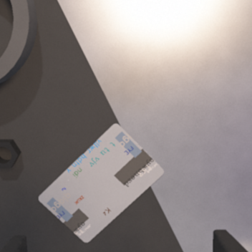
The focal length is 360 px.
Determine whether point column 15, row 0 or the card at column 101, row 183 is closer to the camera.
point column 15, row 0
Please estimate how far point column 38, row 224 lies from the card at column 101, row 183. Measure in cm. No need to be exact. Write numbers in words.
six centimetres
Estimate the distance between the camera and point column 54, row 31. Measure in cm. No need to be exact. Write numbers in words.
twenty-five centimetres
